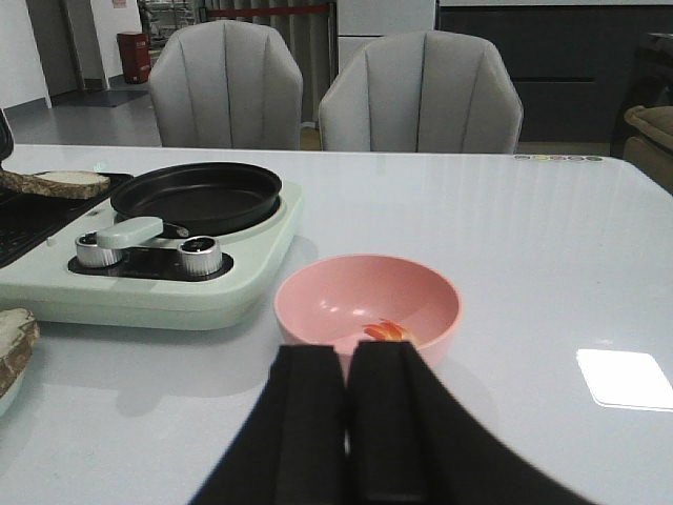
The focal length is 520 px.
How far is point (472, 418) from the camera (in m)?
0.083
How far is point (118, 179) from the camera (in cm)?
60.1
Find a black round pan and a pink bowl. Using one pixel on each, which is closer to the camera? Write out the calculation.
Black round pan: at (208, 199), depth ≈ 55.4 cm
Pink bowl: at (326, 302), depth ≈ 41.4 cm
Compare the depths: 41.4 < 55.4
Closer: pink bowl
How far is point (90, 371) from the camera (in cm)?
38.8
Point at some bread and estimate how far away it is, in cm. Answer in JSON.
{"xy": [19, 331], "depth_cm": 35.4}
